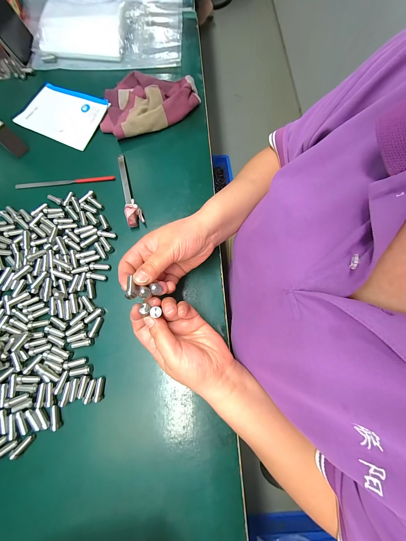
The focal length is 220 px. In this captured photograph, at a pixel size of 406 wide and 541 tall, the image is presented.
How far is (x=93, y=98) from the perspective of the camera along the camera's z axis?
39.2 centimetres

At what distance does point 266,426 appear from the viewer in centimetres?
22.1

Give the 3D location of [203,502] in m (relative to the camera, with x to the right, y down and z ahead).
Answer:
(0.001, 0.262, 0.244)

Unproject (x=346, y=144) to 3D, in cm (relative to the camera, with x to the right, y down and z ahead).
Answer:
(12.4, -10.9, 18.7)

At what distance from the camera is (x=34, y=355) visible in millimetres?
280

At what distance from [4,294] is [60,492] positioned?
255mm

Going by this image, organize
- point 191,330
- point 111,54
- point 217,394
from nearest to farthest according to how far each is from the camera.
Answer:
point 217,394 → point 191,330 → point 111,54

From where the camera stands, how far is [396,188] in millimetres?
140

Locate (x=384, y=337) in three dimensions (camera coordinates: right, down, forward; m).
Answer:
(0.117, 0.043, 0.140)

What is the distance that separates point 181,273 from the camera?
0.284 meters

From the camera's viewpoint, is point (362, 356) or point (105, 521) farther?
point (105, 521)

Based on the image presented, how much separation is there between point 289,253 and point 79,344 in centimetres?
28.2

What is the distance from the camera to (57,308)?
29.5 cm

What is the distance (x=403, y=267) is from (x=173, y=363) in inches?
7.87

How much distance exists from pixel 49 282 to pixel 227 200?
26.7cm

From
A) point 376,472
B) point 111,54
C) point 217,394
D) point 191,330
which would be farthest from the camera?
point 111,54

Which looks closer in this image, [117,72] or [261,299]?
[261,299]

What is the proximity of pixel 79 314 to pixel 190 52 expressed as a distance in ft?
1.752

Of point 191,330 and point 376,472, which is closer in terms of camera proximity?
point 376,472

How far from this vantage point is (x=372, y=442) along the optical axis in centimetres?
15.0

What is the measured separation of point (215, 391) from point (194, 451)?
0.332ft

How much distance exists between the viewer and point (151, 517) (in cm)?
24.3

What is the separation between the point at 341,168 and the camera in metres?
0.189
